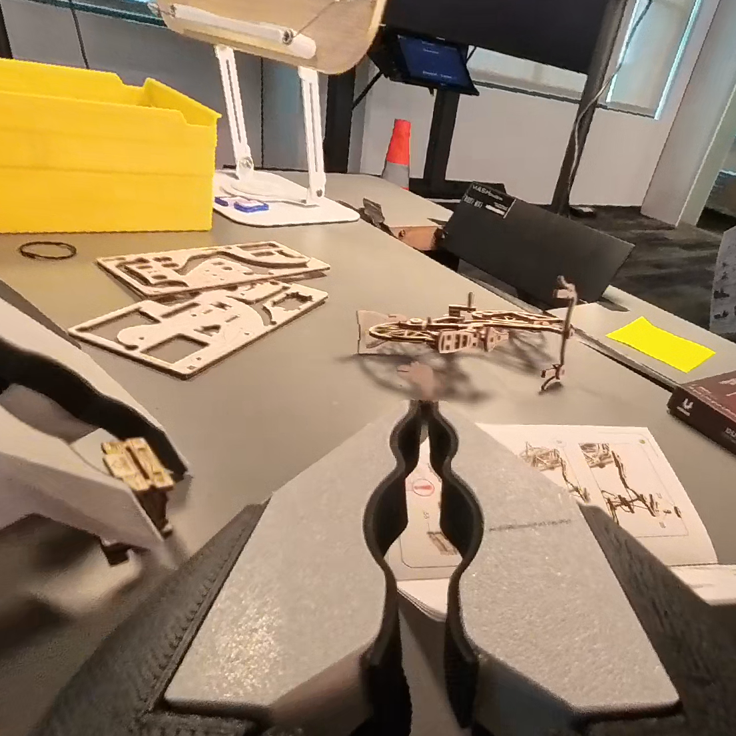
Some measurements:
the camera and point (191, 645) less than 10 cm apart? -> Yes
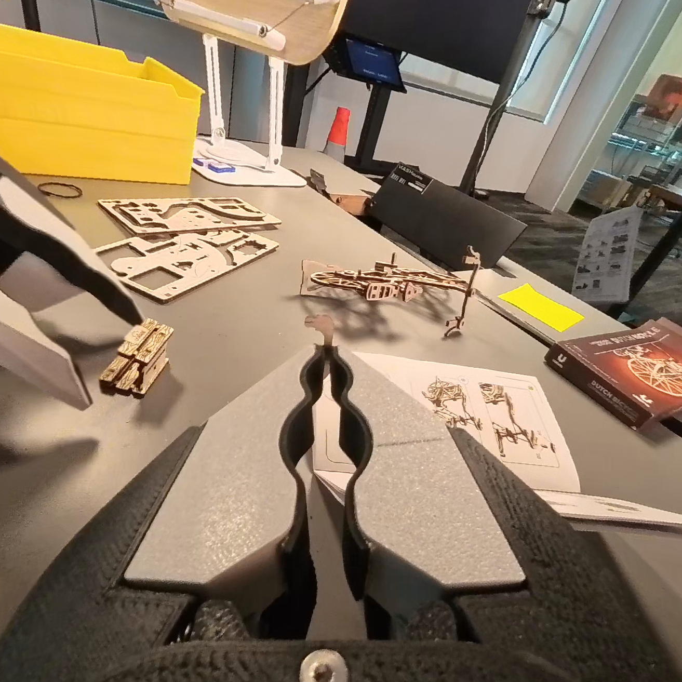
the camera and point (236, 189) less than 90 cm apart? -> Yes
